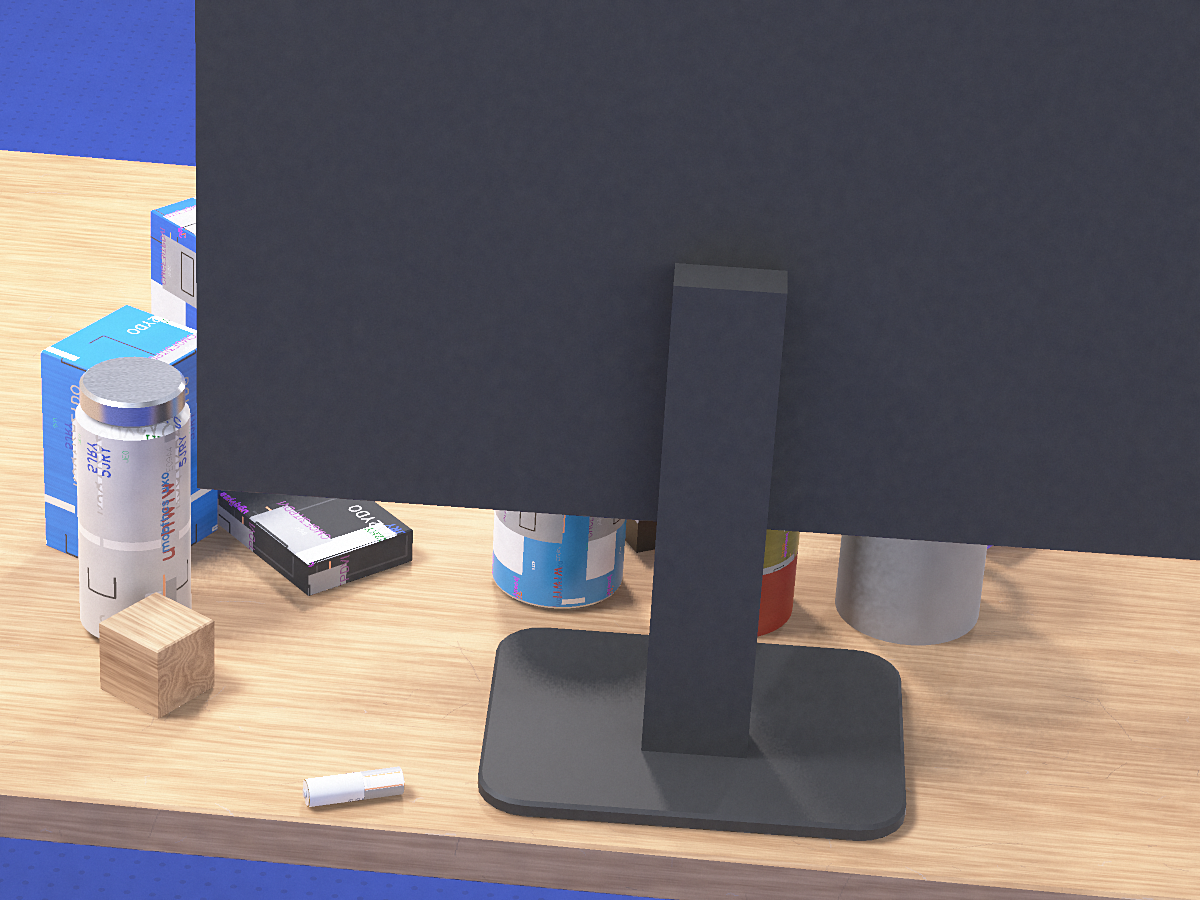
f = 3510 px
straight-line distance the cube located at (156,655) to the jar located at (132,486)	0.09 m
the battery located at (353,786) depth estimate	1.78 m
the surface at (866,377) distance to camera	1.74 m
